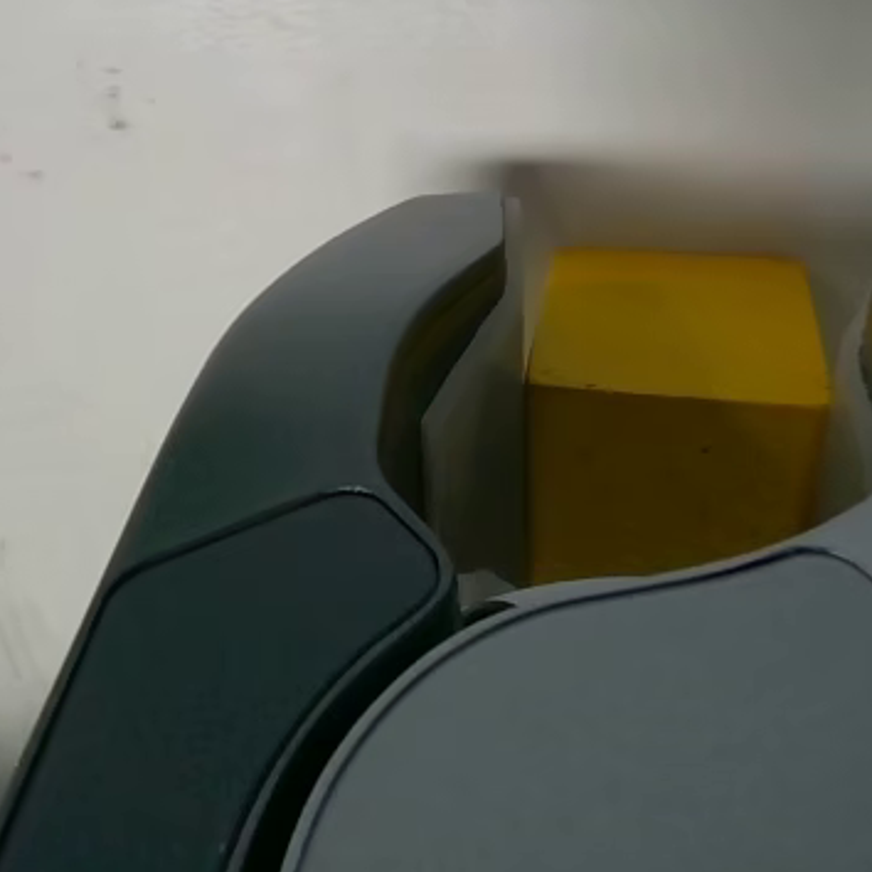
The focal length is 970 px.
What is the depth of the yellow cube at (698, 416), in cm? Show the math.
Actual size ≈ 3.6 cm
Opposite edges: (528, 416), (826, 416)
Apparent size = 826 − 528 = 298 px
Distance = focal length × actual size / apparent size = 970 × 3.6 / 298 = 11.7 cm
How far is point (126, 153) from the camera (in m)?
0.155
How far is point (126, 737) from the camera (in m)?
0.061
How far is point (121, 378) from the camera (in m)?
0.182
